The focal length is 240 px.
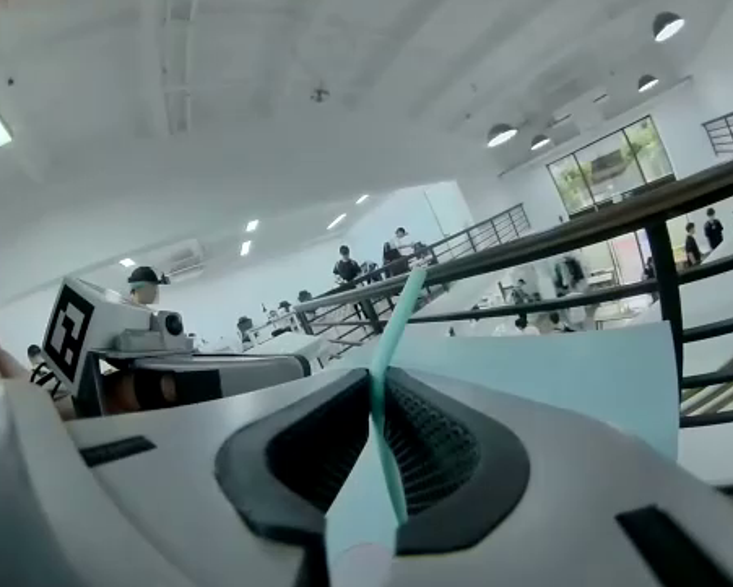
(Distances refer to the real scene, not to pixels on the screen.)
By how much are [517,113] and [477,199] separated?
8.818ft

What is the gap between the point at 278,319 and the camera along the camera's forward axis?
655.6cm

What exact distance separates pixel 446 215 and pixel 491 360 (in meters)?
5.141

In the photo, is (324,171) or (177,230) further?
(324,171)

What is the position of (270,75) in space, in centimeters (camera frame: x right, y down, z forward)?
(-123.5, -261.4, 218.3)

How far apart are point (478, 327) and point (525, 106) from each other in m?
5.614

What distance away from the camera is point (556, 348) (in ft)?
1.864

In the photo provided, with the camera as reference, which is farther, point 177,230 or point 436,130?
point 436,130

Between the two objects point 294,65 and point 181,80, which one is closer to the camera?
point 181,80

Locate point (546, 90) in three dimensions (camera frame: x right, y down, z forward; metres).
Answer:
(4.351, -4.665, 3.721)

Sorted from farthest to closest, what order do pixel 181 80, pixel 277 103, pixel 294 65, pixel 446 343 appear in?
pixel 277 103, pixel 294 65, pixel 181 80, pixel 446 343

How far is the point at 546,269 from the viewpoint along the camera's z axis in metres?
6.884

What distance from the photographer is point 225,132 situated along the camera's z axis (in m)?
2.524

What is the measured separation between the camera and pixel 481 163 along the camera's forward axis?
5419mm

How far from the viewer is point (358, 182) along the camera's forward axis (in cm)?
364.5

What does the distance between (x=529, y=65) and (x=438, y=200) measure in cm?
352.8

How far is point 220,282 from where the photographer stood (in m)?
6.082

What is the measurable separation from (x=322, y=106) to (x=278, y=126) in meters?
0.835

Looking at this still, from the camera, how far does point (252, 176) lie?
9.142 feet

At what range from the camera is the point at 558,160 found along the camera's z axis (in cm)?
499.9

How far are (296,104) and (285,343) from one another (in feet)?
10.855

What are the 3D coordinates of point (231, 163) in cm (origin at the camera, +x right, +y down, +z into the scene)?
(-174.9, -159.0, 261.8)

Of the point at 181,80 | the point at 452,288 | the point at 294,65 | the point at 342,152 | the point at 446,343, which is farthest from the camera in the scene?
the point at 452,288
